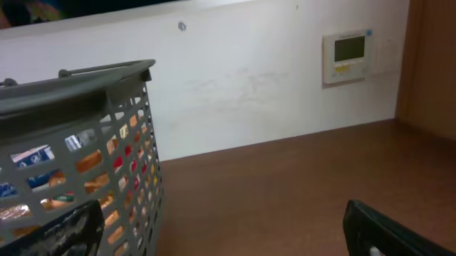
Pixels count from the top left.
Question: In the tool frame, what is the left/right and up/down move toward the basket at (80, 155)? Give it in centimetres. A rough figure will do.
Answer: left by 12cm, then down by 3cm

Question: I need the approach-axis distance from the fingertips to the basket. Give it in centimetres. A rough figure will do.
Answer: 10cm

